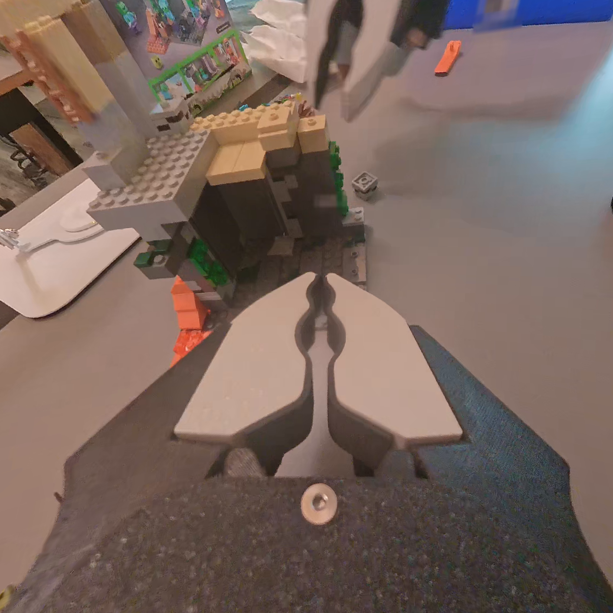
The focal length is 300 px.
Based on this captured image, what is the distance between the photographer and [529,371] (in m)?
0.151

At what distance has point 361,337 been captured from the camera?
0.089 meters

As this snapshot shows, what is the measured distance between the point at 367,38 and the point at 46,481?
334 millimetres

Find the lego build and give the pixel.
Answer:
(234, 188)

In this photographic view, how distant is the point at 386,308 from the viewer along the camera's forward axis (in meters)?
0.101

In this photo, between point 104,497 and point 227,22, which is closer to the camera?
point 104,497

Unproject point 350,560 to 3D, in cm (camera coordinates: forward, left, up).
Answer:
(4.4, -0.7, -3.6)

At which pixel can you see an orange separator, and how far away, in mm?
(447,57), 354 mm

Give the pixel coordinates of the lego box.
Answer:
(184, 30)

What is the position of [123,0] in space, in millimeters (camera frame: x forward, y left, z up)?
(338, 202, 344)

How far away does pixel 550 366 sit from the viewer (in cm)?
14.9

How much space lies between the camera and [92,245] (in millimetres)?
301

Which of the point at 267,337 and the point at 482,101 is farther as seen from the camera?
the point at 482,101

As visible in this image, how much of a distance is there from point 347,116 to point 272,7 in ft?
1.324

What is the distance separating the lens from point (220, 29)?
17.01 inches

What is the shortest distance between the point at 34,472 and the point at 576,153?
0.442 metres

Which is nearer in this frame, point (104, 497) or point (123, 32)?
point (104, 497)

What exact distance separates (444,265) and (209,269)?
0.155m

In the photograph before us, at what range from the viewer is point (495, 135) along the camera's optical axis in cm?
26.2

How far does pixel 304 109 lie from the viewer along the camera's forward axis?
342 millimetres
